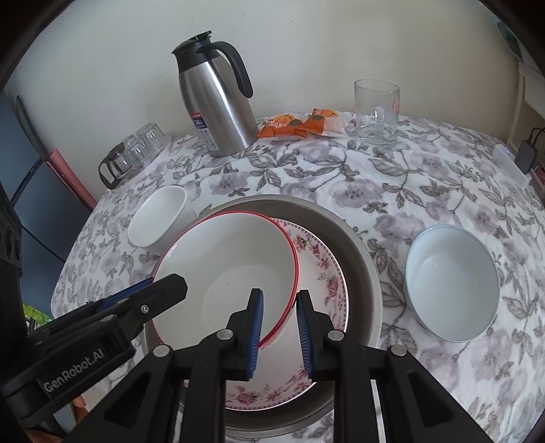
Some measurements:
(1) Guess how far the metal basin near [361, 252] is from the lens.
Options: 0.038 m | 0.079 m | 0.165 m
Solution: 0.165 m
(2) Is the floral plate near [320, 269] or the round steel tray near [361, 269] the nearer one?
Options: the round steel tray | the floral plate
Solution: the round steel tray
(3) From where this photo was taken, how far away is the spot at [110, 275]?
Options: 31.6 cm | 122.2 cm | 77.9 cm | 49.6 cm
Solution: 31.6 cm
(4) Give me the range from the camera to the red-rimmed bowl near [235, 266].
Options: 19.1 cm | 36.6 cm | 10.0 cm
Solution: 19.1 cm
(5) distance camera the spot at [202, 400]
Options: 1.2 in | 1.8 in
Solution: 1.8 in
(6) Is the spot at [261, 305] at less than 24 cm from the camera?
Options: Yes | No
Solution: Yes
